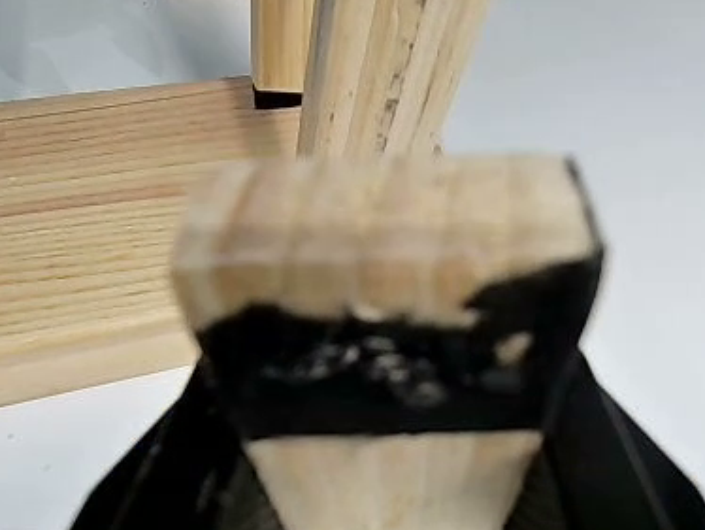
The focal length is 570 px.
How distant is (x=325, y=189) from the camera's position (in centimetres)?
5.9

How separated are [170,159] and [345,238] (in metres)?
0.191

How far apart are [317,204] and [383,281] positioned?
1.1 cm

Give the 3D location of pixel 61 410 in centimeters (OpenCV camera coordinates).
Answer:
(-8.6, 4.3, 18.0)

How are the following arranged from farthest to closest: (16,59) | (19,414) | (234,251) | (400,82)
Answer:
1. (16,59)
2. (19,414)
3. (400,82)
4. (234,251)

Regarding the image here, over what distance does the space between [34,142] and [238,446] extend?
21.8 centimetres

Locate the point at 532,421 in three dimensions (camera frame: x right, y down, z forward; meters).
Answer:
(0.019, 0.017, 0.059)

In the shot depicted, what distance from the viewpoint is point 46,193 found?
219 mm

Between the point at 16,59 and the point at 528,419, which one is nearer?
the point at 528,419

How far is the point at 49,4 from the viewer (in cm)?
36.9

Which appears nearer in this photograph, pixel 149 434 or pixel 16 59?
pixel 149 434

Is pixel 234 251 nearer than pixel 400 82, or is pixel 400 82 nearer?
pixel 234 251

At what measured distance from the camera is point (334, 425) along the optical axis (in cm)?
6.0

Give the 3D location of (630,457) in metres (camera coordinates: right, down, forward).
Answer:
(0.030, 0.021, 0.058)

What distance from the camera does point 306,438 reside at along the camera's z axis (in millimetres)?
62

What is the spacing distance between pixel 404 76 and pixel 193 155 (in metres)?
0.115

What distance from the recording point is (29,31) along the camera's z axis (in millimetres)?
347

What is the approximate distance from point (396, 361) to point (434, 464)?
1.5 cm

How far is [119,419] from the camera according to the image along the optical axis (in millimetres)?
176

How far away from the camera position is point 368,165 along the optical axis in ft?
0.201

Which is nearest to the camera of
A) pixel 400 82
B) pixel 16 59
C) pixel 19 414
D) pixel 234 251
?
pixel 234 251

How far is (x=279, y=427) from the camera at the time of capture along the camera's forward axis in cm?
6.1

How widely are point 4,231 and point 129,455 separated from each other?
0.171 m
